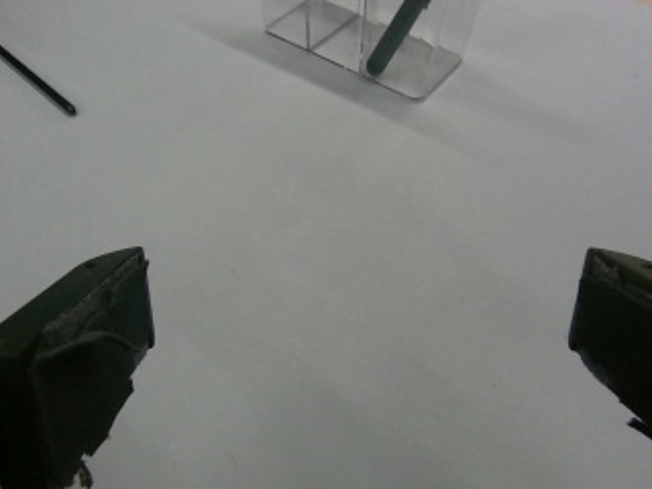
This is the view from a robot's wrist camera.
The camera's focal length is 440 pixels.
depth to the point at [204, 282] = 19.8 centimeters
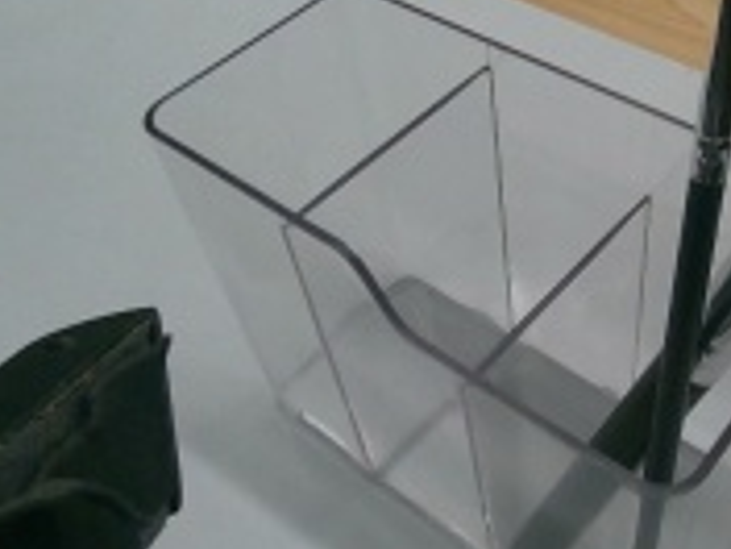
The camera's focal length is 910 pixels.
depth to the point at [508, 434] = 15.2 centimeters
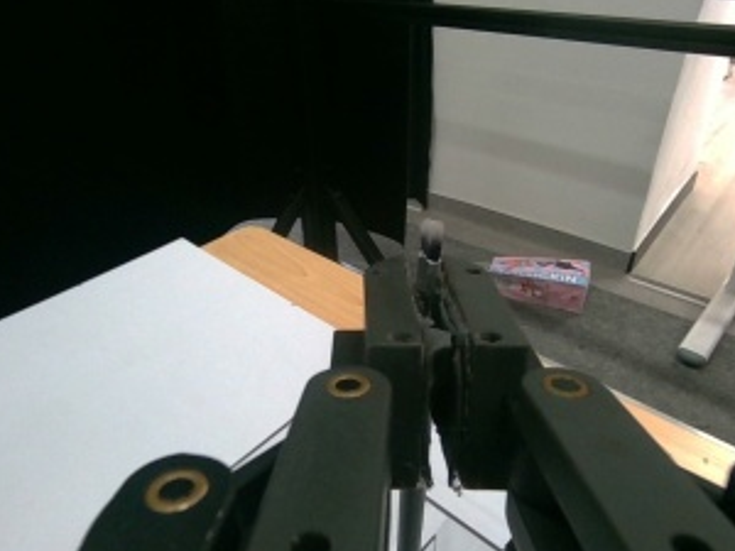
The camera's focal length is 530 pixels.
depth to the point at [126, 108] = 117.1 centimeters
